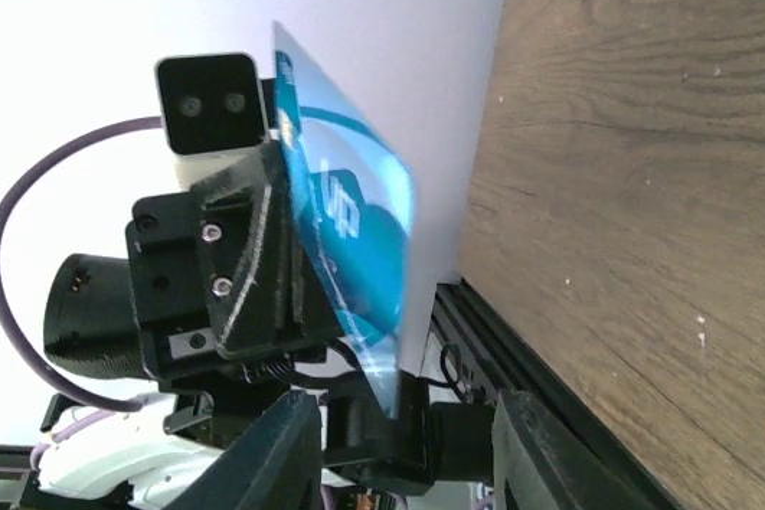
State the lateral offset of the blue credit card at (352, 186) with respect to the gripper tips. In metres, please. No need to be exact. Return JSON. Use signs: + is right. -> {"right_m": -0.01}
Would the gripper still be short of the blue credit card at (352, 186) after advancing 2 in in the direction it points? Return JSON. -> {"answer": false}
